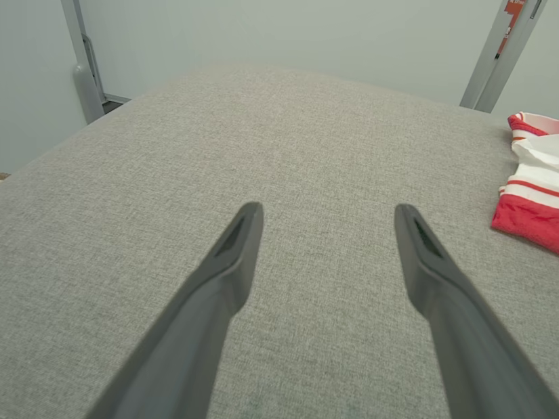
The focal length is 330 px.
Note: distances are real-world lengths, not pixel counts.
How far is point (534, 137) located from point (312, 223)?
24.1 centimetres

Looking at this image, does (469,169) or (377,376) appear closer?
(377,376)

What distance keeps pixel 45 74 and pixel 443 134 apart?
694 mm

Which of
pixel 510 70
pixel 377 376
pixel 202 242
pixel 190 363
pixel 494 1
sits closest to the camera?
pixel 190 363

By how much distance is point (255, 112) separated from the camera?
0.349 metres

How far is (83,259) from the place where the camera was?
0.699 ft

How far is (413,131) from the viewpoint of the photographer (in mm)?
339

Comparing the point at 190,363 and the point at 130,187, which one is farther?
the point at 130,187

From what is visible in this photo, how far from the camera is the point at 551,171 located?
0.252m

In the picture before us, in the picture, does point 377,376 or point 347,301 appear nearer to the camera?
point 377,376

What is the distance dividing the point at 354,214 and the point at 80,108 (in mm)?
713

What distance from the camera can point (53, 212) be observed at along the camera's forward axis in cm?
24.0

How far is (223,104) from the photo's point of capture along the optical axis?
36.4cm

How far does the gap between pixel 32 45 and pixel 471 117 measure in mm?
723

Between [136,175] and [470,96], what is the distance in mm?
728

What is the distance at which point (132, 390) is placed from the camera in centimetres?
5.9

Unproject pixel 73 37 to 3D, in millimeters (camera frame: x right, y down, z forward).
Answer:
(-401, -337, 668)

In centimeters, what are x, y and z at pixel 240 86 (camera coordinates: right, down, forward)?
(-4.7, -15.2, 40.8)

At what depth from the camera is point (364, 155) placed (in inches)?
11.69

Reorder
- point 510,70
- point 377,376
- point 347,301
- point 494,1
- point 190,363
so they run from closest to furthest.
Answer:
point 190,363, point 377,376, point 347,301, point 494,1, point 510,70

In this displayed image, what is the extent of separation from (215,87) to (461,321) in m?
0.398

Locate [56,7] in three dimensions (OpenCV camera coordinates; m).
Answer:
(-0.404, -0.368, 0.615)

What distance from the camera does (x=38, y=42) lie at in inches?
23.82
